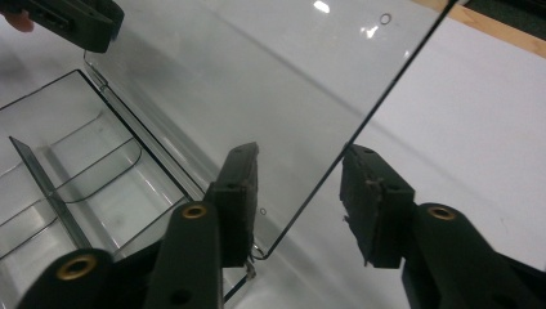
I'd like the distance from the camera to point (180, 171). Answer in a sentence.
Its depth is about 20.0cm.
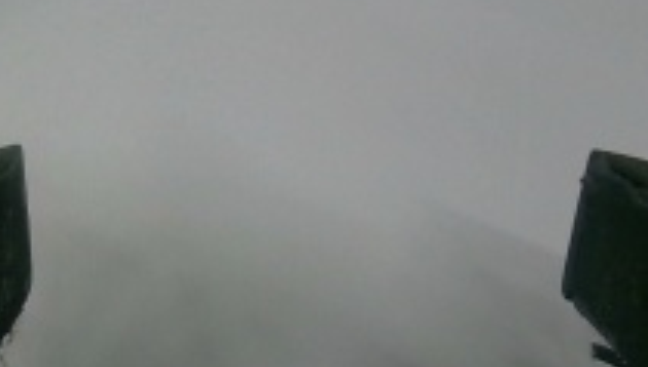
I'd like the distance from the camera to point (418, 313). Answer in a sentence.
Its depth is about 13.3cm.
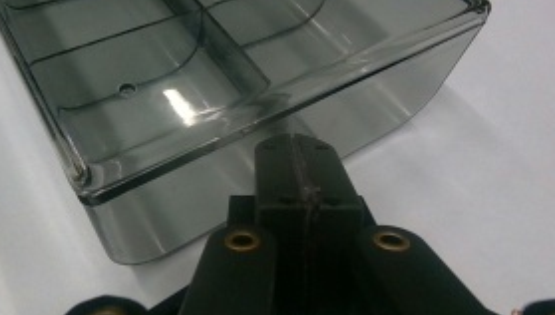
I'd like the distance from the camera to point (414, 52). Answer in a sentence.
Its depth is about 11.8cm.
